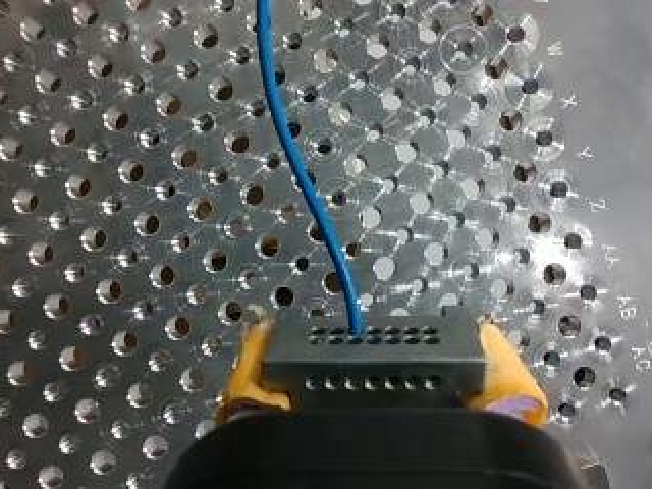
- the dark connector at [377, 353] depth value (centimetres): 10.5
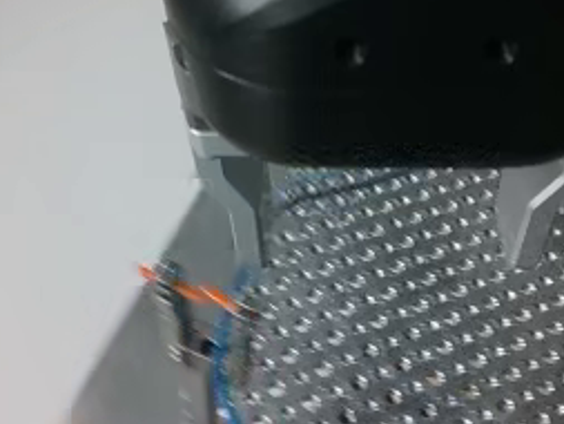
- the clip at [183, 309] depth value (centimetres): 22.7
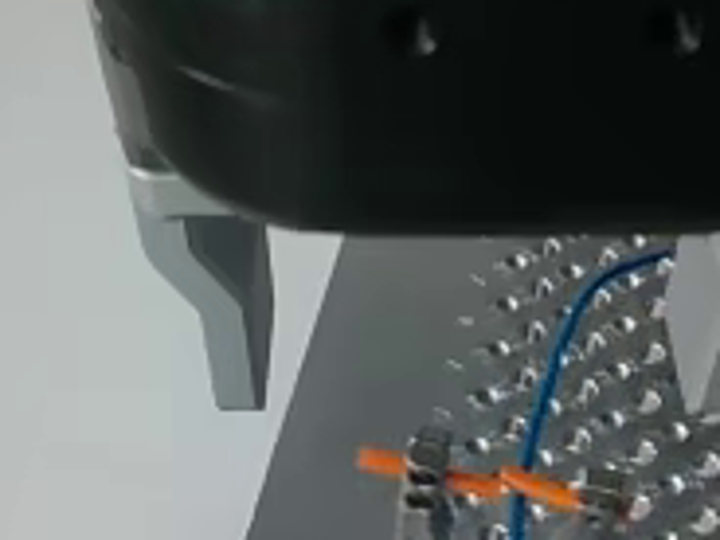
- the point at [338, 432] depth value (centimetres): 37.4
